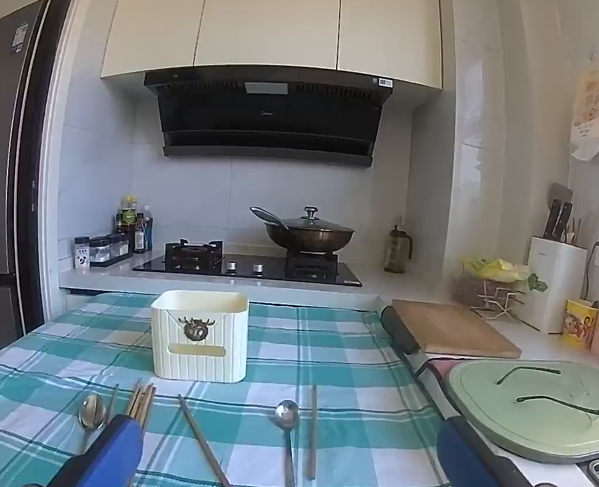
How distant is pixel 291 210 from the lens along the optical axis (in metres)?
1.567

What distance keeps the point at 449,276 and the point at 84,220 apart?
1.296m

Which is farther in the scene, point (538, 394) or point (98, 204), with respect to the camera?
point (98, 204)

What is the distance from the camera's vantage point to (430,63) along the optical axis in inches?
44.82

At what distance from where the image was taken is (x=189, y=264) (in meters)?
1.232

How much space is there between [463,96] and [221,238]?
1144 mm

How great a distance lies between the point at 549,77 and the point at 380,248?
103.7cm

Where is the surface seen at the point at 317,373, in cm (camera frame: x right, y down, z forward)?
(3.4, 23.4, 61.9)

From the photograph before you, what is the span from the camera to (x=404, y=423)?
464 millimetres

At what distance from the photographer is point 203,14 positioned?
110.8 cm

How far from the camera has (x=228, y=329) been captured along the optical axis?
54.2 cm

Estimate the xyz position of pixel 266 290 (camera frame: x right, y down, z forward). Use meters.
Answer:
(-0.093, 0.132, 1.008)

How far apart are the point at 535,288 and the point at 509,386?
51.7cm

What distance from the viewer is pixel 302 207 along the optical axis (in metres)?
1.566

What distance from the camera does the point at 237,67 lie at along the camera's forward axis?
1.150 meters

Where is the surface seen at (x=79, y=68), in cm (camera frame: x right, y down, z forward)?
(-74.0, -65.6, 97.2)

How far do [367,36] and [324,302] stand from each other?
95.1 cm

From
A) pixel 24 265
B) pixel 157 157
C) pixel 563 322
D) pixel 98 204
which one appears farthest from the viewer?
pixel 157 157

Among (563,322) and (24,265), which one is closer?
(563,322)

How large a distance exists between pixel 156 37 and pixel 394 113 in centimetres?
105.0

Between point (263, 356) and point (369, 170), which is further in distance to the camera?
point (369, 170)

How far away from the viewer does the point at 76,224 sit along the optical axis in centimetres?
110.2

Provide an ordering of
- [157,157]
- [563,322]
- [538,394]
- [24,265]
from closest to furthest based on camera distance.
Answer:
[538,394] < [563,322] < [24,265] < [157,157]
